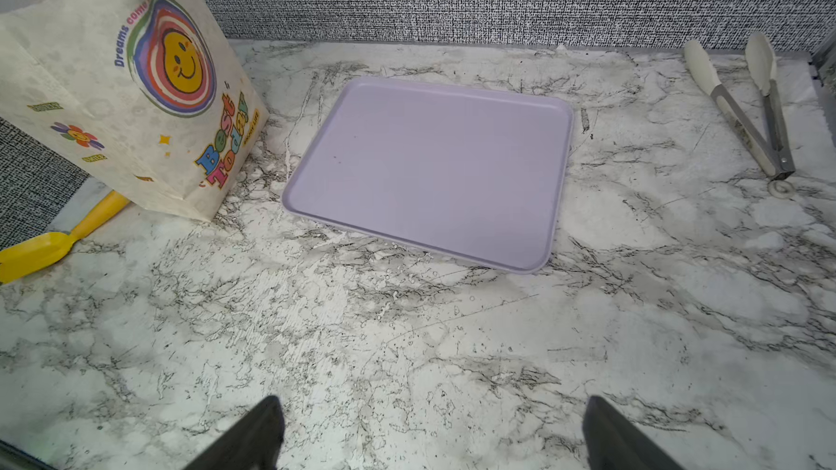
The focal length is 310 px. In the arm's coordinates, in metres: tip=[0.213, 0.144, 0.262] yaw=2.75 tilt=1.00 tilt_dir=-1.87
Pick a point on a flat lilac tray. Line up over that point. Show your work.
Flat lilac tray: pixel (427, 170)
Where the gripper would land: (470, 425)
Error right in the image ~ -0.043 m
Error up in the image ~ 0.301 m
Image right, in the arm's axes = (cos(yaw), sin(yaw)) = (cos(2.75), sin(2.75)) = (-0.924, 0.382)
Image up, in the arm's axes = (-sin(yaw), cos(yaw)) = (-0.382, -0.924)
Move = error right * image right + error up * image up = -0.043 * (-0.924, 0.382) + 0.301 * (-0.382, -0.924) = (-0.075, -0.295) m
Goal = tip + move = (0.213, 0.144) + (-0.075, -0.295) = (0.138, -0.151) m
Length of the move = sqrt((-0.075)**2 + (-0.295)**2) = 0.304 m
Lined up before moving (within 0.02 m)? 0.304 >= 0.02, so no
